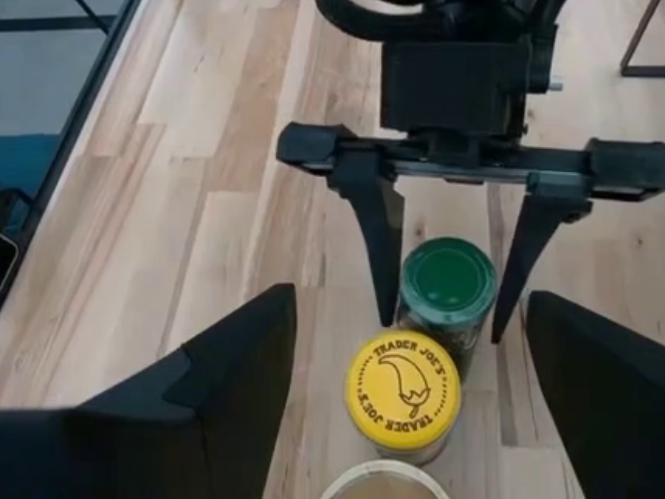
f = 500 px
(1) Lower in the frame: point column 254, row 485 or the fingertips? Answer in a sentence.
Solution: In the frame, point column 254, row 485 appears lower than the fingertips.
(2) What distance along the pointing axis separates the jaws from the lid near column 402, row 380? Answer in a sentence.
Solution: Measured along the approach axis, the fingertips are short of the lid near column 402, row 380 by 7.8 cm.
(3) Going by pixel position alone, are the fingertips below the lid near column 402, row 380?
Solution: No.
